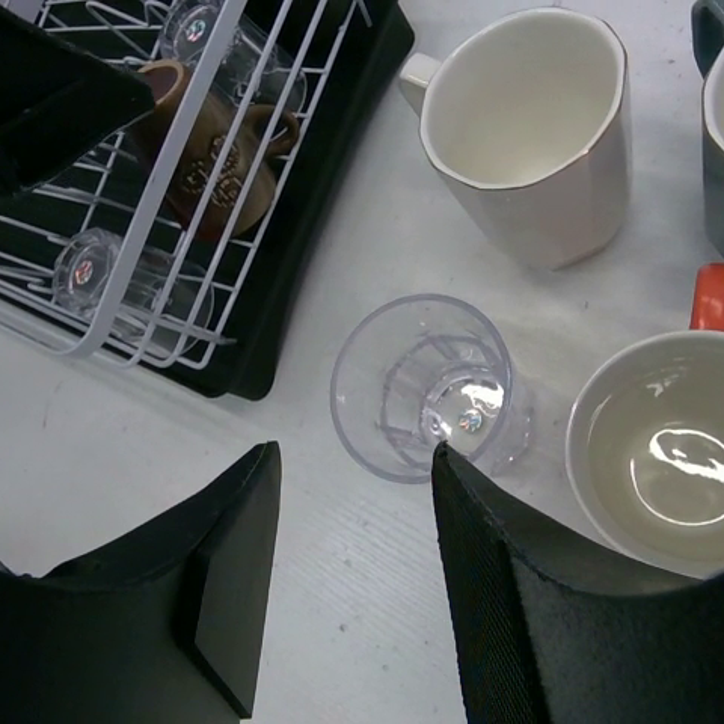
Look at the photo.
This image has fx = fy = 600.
<question>Trimming the picture strip by strip from its bottom, does the cream mug at (697,451) survive longer than the brown cup at (168,76)? Answer in JSON.</question>
<answer>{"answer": "no"}</answer>
<question>Sweeping your eyes right to left across the picture, which one do you see second, the brown cup at (168,76) or the cream mug at (697,451)? Answer in JSON.</question>
<answer>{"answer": "the brown cup"}</answer>
<question>Would pushing the cream mug at (697,451) away from the brown cup at (168,76) send it rightward in this image? Answer in JSON.</question>
<answer>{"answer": "yes"}</answer>
